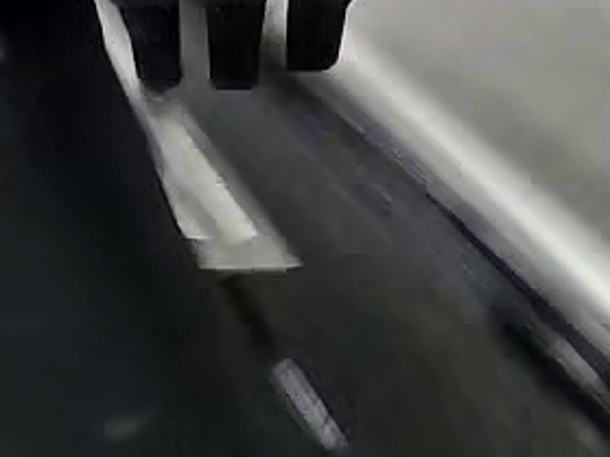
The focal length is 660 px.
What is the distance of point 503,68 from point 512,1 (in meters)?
0.07

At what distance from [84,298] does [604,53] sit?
0.66 metres

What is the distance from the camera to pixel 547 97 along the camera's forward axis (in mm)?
672

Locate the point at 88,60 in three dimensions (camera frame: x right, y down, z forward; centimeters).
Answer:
(-2.2, -1.7, 6.3)

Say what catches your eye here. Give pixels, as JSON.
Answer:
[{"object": "dishwasher door", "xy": [466, 453]}]

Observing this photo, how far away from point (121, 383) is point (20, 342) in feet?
0.04

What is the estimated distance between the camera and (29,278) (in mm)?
60

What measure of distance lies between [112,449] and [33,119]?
4.2 cm

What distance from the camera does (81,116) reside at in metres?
0.06

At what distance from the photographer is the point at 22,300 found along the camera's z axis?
0.06 m

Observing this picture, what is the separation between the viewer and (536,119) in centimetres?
67.8

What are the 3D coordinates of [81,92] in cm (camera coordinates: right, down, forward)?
(-2.2, -1.3, 6.1)

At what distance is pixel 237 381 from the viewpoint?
0.303 ft

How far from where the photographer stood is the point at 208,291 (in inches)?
3.46

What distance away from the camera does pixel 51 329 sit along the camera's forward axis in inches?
2.53
